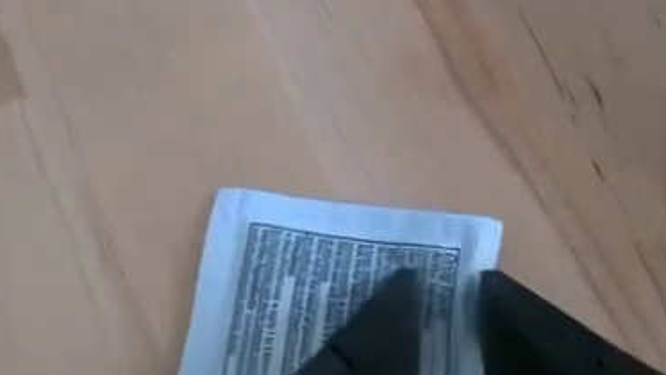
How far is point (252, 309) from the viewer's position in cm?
10.1

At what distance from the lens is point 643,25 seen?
10.2 cm

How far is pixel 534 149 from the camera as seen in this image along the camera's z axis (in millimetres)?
100

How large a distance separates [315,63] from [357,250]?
0.035 meters

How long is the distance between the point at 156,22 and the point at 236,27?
0.015 meters

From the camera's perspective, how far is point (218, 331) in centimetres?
10.0

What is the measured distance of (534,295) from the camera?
8.9cm

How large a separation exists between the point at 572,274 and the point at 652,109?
0.034 meters

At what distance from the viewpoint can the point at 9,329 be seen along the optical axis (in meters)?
0.101

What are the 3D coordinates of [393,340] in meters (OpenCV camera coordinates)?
(0.008, 0.020, 0.075)

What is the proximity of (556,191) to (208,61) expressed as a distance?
66mm

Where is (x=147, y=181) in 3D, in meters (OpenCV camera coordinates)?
(-0.031, -0.001, 0.103)

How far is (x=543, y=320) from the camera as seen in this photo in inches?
3.12

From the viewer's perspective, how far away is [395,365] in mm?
70

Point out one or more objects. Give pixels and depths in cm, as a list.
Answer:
- square packet (297, 297): 10.0 cm
